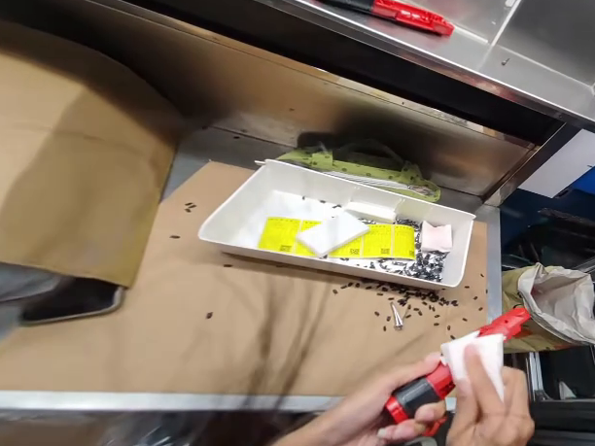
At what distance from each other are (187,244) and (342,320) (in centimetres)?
27.3

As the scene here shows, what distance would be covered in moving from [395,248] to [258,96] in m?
0.44

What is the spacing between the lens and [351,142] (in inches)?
26.89

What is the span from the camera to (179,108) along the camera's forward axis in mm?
806

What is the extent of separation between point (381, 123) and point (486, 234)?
37.7 cm

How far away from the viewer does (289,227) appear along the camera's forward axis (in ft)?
2.13

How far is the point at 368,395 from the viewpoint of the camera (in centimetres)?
26.8

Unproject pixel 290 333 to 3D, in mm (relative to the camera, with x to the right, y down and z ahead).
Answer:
(-6, 204, 534)

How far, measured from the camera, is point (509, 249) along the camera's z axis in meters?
1.21

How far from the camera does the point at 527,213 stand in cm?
125.2

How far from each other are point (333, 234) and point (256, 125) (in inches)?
13.56

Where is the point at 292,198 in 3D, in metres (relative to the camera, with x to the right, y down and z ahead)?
(-0.011, -0.059, 0.695)

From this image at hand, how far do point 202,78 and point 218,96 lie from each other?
4.0 centimetres

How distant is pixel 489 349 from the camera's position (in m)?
0.25

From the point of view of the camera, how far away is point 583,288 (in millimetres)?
765

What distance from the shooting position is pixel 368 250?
60.4 cm

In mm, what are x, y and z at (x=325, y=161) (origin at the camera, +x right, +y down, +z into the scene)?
(38, -134, 593)
